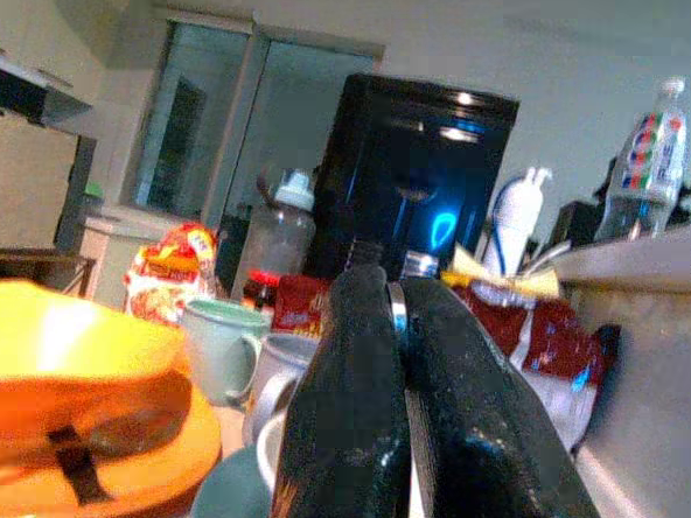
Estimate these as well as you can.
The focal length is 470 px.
**Please determine how far apart the spot at x=64, y=453 and the spot at x=173, y=425 are.
[1] 43mm [2] 70mm [3] 16mm [4] 26mm**
[2] 70mm

**Quick one: depth of the spot at x=264, y=441?
[1] 199mm [2] 101mm [3] 51mm [4] 391mm**
[1] 199mm

**camera distance: the spot at x=284, y=322 less than the spot at x=371, y=160?
[1] No [2] Yes**
[2] Yes

**Please identify which of the spot at x=299, y=407 and the spot at x=183, y=271 is nearest the camera.
[1] the spot at x=299, y=407 [2] the spot at x=183, y=271**
[1] the spot at x=299, y=407

